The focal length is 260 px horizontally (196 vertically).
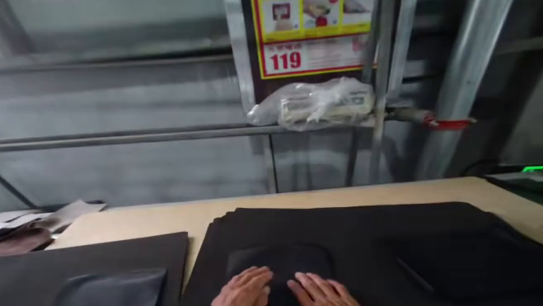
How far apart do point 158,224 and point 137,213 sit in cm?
11.4

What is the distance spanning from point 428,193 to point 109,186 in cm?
180.9

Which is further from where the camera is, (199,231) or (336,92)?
(336,92)

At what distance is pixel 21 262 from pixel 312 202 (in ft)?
2.279

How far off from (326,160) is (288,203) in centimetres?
113.7

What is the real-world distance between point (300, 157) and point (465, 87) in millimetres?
894

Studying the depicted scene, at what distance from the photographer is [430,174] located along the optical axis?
3.627 feet

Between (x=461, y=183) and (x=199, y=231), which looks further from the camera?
(x=461, y=183)

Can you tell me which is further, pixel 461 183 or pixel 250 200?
pixel 461 183

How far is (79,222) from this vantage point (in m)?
0.672

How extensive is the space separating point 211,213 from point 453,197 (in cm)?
63.6

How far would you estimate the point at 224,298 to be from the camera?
0.906 ft

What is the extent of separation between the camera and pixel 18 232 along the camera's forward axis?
63.6cm

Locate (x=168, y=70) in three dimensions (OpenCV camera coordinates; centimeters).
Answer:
(-51.1, -51.5, 149.0)

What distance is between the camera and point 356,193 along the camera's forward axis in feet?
2.380

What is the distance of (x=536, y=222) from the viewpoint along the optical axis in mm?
533

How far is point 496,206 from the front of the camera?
2.069 ft

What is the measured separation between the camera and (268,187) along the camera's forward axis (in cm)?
169.1

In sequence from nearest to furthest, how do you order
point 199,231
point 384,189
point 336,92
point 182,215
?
point 199,231 → point 182,215 → point 384,189 → point 336,92

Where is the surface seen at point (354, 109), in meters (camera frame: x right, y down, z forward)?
(0.242, -0.157, 0.858)

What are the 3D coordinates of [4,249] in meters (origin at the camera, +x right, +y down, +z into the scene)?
(-0.647, 0.298, 0.561)

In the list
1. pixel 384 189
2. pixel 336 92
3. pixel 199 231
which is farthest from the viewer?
pixel 336 92

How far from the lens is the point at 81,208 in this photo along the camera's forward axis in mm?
794
